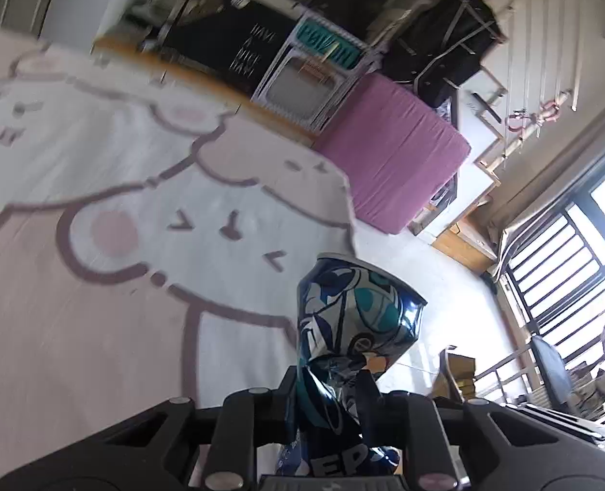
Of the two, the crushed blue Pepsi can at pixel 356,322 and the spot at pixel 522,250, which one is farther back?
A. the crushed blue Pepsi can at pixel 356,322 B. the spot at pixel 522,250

B

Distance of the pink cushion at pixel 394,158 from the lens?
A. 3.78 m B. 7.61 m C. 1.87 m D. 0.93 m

C

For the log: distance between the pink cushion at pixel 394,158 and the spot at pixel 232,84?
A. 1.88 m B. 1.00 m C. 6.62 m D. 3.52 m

B

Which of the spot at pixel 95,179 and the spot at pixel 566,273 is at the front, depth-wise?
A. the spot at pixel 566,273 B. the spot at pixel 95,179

B

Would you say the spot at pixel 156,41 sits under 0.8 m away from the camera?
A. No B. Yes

A

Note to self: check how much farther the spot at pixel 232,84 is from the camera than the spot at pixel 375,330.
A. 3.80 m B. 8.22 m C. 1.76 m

C

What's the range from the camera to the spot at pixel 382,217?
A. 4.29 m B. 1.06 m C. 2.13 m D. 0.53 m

C

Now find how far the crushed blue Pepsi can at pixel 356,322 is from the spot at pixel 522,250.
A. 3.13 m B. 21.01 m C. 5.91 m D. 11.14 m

A

